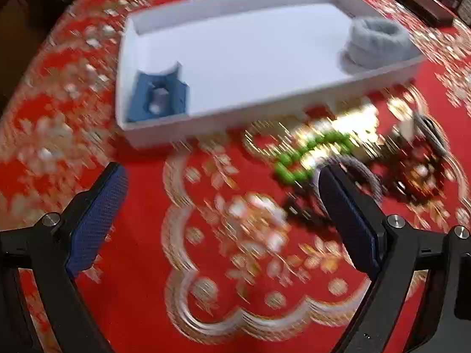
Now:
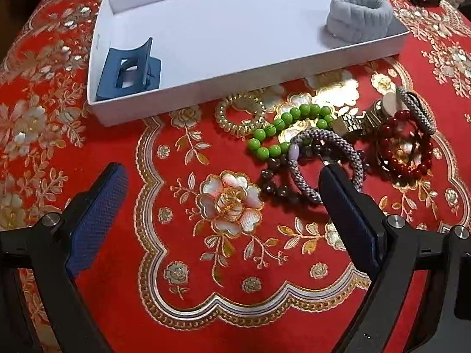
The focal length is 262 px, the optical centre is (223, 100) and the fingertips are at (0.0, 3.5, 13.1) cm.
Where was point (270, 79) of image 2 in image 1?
[293, 104]
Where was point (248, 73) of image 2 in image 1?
[272, 99]
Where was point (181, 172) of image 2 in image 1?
[210, 195]
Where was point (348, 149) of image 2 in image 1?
[367, 173]
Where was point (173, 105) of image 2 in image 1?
[201, 129]
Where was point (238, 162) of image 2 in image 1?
[265, 186]
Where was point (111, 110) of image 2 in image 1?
[140, 133]
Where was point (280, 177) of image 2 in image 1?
[304, 201]
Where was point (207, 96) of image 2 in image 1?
[234, 121]
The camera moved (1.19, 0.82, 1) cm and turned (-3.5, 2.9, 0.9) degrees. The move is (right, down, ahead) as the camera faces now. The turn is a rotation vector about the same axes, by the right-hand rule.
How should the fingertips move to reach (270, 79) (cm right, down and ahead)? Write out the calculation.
Match in image 1: (293, 104)
Lens distortion: too large to triangulate
Estimated depth ≈ 22.6 cm
Right of the camera = (x - centre x) × depth / focal length = (270 - 223) × 22.6 / 262 = 4.1 cm
Down from the camera = (y - centre y) × depth / focal length = (79 - 100) × 22.6 / 262 = -1.8 cm
Offset = (right, down, depth) - fingertips = (4.1, -1.8, 22.6) - (0.0, 3.5, 13.1) = (4.1, -5.3, 9.5) cm
Is that point where the fingertips would close? no
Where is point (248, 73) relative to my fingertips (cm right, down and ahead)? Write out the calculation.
Match in image 1: (272, 99)
Lens distortion: too large to triangulate
Estimated depth ≈ 21.0 cm
Right of the camera = (x - centre x) × depth / focal length = (248 - 223) × 21.0 / 262 = 2.0 cm
Down from the camera = (y - centre y) × depth / focal length = (73 - 100) × 21.0 / 262 = -2.2 cm
Offset = (right, down, depth) - fingertips = (2.0, -2.2, 21.0) - (0.0, 3.5, 13.1) = (2.0, -5.7, 7.9) cm
Is that point where the fingertips would close? no
